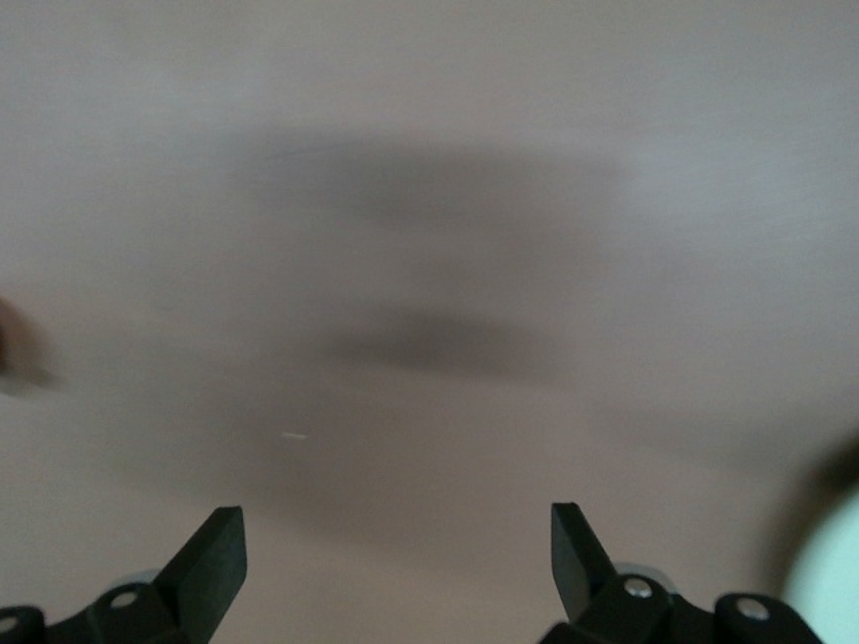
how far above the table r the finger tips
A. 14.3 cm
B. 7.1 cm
A

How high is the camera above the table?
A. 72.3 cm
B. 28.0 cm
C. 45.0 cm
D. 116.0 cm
B

